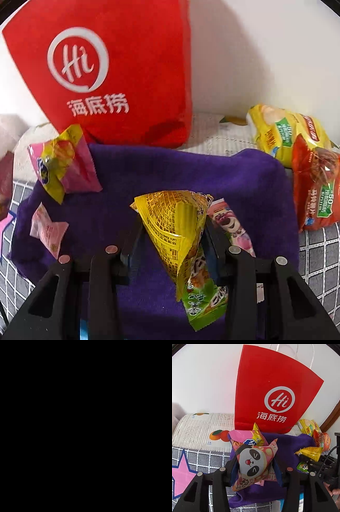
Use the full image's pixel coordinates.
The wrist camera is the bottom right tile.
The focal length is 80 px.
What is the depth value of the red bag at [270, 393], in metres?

0.176 metres from the camera.

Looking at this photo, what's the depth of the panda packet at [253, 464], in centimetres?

Looks like 8.3 centimetres.

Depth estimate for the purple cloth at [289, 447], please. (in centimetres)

Roughly 28.3 centimetres from the viewpoint.

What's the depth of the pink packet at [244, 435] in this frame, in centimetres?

Somewhere near 19.3 centimetres.

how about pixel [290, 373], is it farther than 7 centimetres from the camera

Yes

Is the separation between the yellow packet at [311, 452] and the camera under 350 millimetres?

Yes

